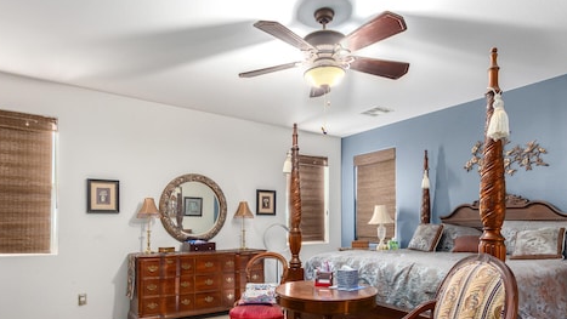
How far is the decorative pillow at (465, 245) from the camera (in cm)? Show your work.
Edges: (453, 243), (479, 244)
True size ≈ 28.5 cm
Size in pixels = √((479 − 453)² + (244 − 243)²) = 26 px
Focal length ≈ 380 px
Distance from the camera = focal length × true size / size in pixels = 380 × 28.5 / 26 = 416.5 cm
